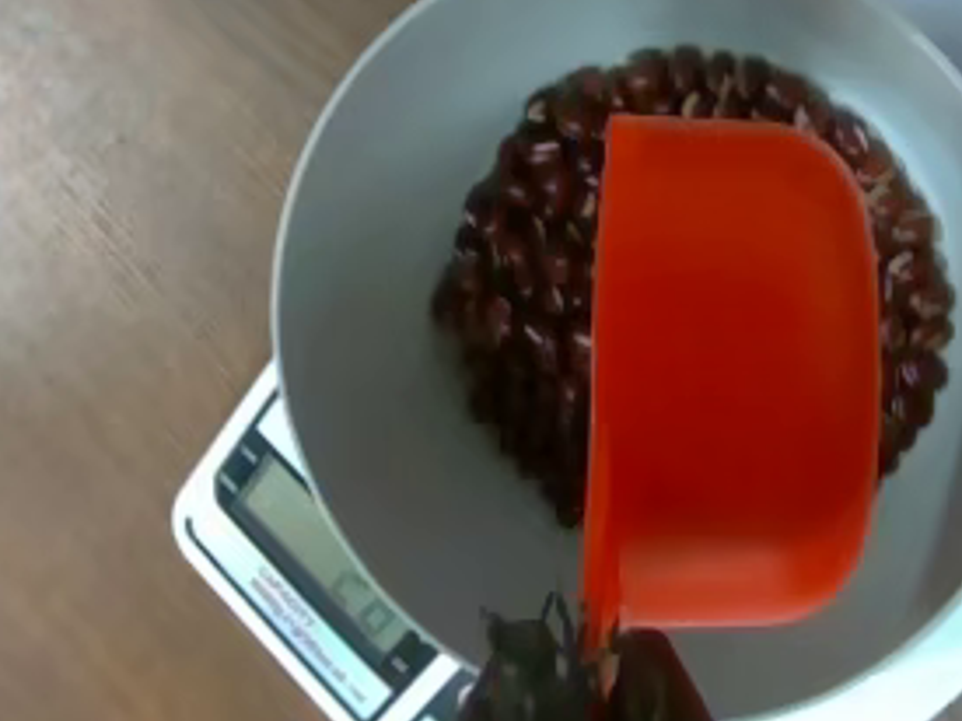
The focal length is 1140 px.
Tell me if the orange scoop is wider than 1 cm. Yes or no? -> Yes
In this picture, how far from the camera is the white scale? Use cm. -> 27.1 cm
How much length does the orange scoop have? Use cm. -> 5.3 cm
